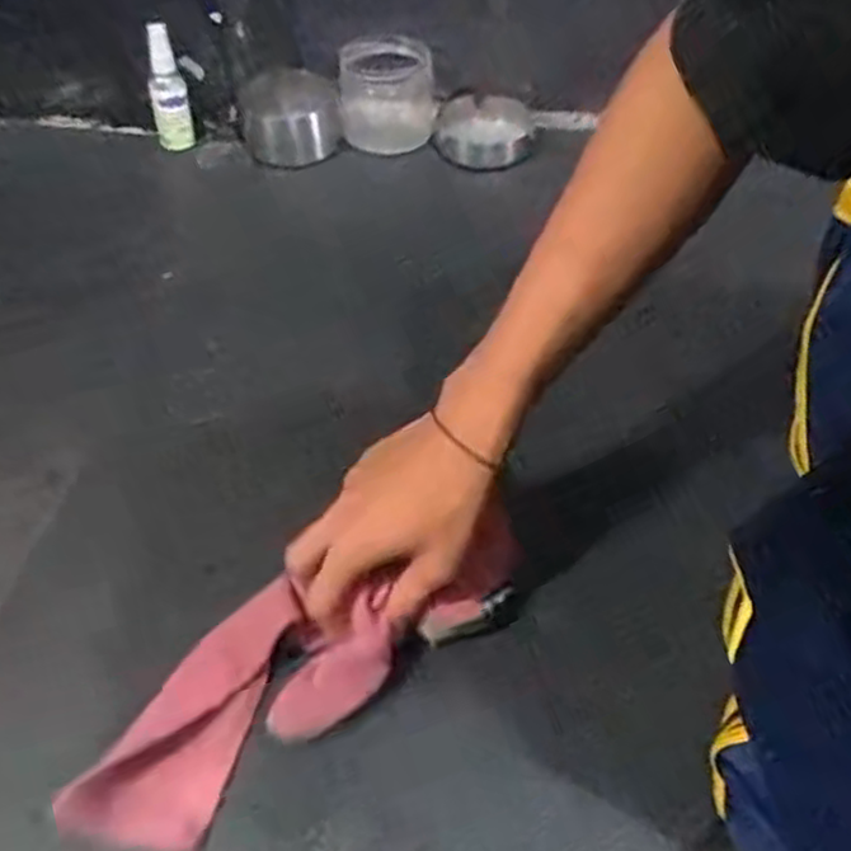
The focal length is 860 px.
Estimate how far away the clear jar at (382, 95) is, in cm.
87.0
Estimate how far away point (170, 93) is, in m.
0.825
